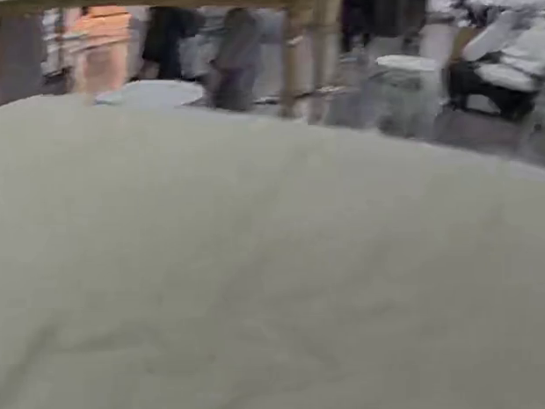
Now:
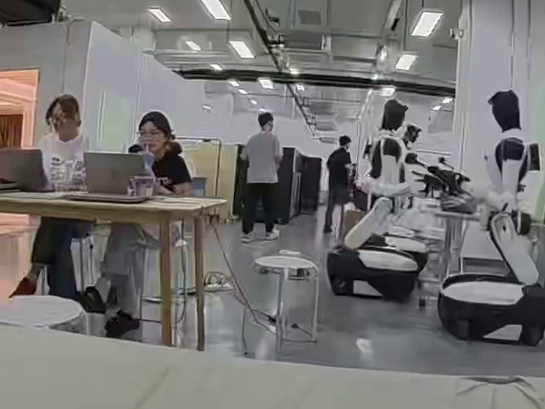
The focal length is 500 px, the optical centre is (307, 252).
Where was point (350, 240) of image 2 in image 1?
[467, 53]
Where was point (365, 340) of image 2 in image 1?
[482, 153]
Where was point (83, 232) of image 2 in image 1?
[192, 31]
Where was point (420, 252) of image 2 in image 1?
[537, 76]
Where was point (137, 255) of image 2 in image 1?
[253, 50]
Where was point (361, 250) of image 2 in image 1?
[479, 63]
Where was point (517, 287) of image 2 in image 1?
out of view
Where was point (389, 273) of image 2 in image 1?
[507, 91]
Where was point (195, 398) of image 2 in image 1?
[344, 169]
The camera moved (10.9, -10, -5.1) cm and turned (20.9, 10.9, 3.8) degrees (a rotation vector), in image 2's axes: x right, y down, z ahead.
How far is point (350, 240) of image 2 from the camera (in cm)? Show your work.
Match in image 1: (467, 53)
Lens distortion: too large to triangulate
Depth by eye: about 393.4 cm
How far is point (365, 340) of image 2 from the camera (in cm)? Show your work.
Match in image 1: (482, 153)
Lens distortion: too large to triangulate
Depth by eye: about 284.3 cm
